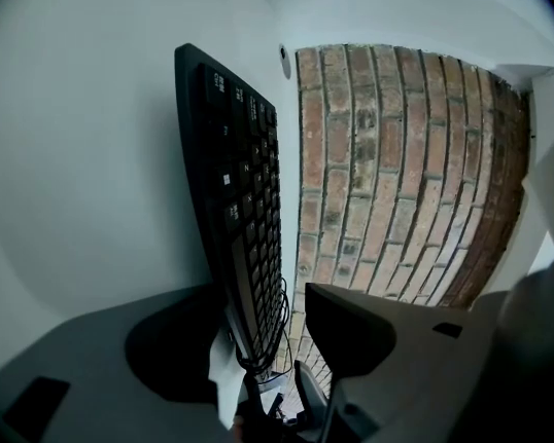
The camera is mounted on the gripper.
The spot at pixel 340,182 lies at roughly 41.6 cm from the camera.
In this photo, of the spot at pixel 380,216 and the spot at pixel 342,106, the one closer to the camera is the spot at pixel 342,106.
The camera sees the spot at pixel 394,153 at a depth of 33.7 cm.
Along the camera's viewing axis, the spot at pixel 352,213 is 43.9 cm out.
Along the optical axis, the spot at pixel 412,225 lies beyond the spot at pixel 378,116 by 7.9 cm.
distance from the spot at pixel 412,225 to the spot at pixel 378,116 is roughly 32.3 cm
